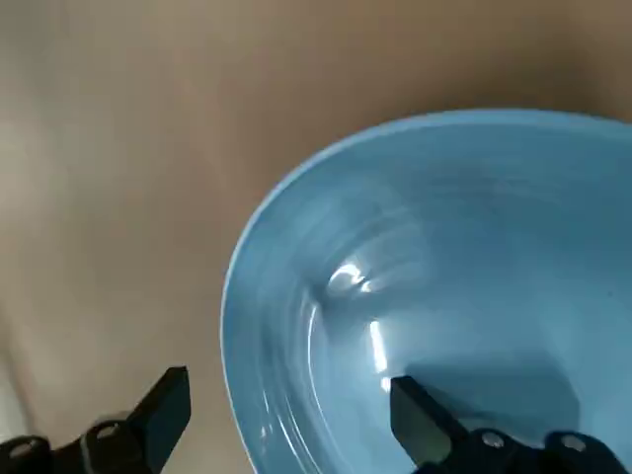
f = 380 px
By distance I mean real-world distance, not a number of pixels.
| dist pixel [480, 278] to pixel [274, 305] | 7.9 cm |
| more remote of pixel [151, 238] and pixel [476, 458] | pixel [151, 238] |
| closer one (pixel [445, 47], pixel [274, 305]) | pixel [445, 47] |
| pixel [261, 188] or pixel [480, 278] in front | pixel [480, 278] |
